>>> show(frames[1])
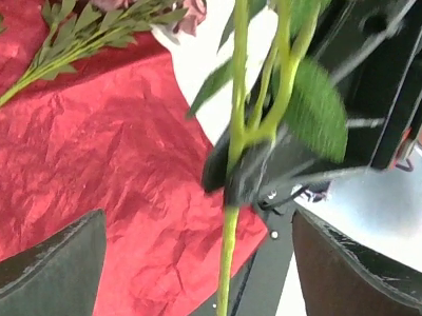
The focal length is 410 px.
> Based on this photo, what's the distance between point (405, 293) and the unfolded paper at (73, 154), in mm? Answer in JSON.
{"estimate_mm": 388}
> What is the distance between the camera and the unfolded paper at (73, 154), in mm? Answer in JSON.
{"estimate_mm": 418}
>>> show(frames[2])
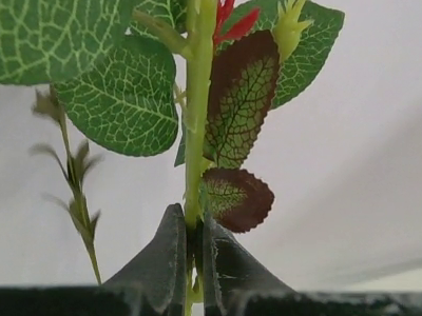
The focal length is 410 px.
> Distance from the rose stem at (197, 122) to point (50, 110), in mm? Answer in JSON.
{"estimate_mm": 225}
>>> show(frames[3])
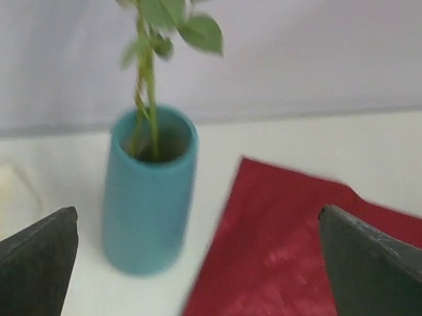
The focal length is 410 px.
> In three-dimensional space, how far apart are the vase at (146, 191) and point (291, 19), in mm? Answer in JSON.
{"estimate_mm": 315}
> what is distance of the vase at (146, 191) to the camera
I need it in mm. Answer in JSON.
{"estimate_mm": 338}
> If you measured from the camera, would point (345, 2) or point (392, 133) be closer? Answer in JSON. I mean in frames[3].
{"estimate": "point (345, 2)"}
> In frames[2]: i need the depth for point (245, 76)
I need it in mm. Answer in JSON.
{"estimate_mm": 103}
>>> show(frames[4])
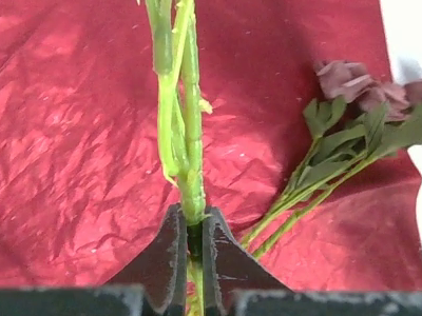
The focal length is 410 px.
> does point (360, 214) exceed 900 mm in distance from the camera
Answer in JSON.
{"estimate": false}
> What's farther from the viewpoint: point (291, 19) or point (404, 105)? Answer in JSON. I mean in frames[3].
{"estimate": "point (404, 105)"}
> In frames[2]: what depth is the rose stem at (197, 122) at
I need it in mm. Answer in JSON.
{"estimate_mm": 108}
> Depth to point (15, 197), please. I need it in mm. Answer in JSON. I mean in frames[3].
{"estimate_mm": 513}
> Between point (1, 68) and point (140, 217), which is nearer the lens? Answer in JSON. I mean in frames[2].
{"estimate": "point (1, 68)"}
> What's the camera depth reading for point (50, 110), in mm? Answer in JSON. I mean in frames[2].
{"estimate_mm": 300}
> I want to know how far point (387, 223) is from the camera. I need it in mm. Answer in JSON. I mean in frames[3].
{"estimate_mm": 579}
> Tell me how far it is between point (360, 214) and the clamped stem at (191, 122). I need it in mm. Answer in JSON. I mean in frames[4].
{"estimate_mm": 324}
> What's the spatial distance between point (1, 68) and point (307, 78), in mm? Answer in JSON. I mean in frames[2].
{"estimate_mm": 77}
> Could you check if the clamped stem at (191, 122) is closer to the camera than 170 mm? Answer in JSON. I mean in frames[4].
{"estimate": true}
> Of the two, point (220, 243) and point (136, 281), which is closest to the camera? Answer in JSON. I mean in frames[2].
{"estimate": "point (136, 281)"}
